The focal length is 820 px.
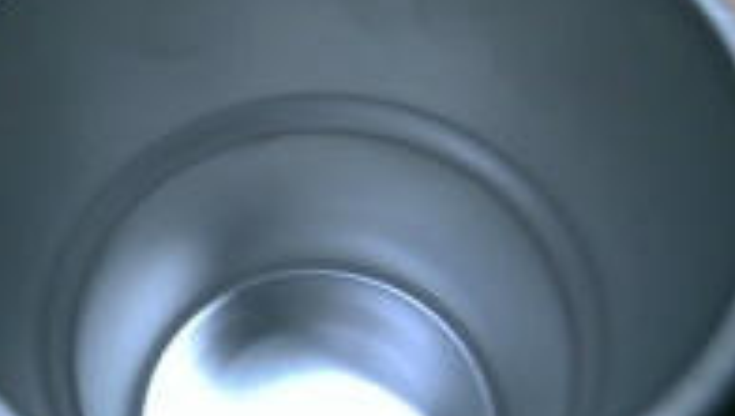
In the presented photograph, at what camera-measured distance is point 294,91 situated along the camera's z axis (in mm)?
122

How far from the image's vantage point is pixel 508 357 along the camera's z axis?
0.116 meters

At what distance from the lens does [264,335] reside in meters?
0.131

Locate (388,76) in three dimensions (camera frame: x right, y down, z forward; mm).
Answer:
(2, -17, 112)

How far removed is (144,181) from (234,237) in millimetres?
22

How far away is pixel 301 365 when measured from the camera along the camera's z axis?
12.9 cm

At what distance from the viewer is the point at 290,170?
129mm

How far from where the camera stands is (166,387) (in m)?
0.126

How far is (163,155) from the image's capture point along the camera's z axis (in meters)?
0.111

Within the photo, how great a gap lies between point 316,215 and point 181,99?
0.031 meters

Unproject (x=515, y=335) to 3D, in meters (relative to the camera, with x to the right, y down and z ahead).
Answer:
(0.019, 0.017, 0.113)

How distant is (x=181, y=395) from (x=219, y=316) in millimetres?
14

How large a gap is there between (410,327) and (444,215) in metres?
0.022

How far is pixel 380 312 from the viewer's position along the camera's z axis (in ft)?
0.458

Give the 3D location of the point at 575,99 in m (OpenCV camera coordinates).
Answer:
(0.022, -0.012, 0.095)

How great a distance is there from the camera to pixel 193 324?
0.428 ft
